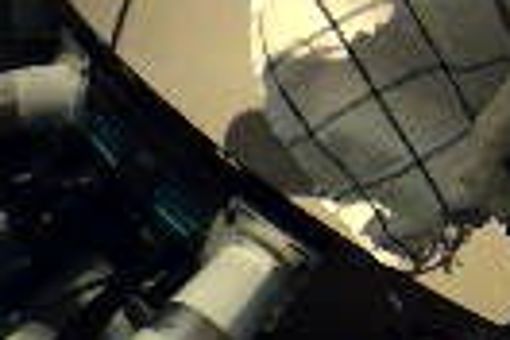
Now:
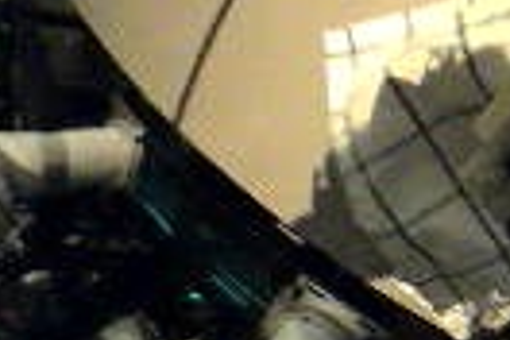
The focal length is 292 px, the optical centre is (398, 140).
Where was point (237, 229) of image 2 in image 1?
[175, 155]
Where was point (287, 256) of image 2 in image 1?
[223, 182]
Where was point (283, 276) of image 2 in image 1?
[220, 202]
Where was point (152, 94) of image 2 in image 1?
[92, 20]
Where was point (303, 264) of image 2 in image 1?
[238, 189]
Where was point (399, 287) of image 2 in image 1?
[322, 204]
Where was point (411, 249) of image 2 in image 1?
[324, 156]
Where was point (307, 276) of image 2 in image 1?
[239, 198]
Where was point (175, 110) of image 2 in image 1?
[113, 31]
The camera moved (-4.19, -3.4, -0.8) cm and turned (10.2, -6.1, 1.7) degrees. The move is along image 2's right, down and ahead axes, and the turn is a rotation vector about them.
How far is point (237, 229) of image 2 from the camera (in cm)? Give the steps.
Same point in image 1: (175, 155)
Lens distortion: too large to triangulate
Estimated depth ≈ 37.7 cm
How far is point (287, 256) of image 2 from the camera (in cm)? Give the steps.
Same point in image 1: (223, 182)
Lens distortion: too large to triangulate
Estimated depth ≈ 36.5 cm
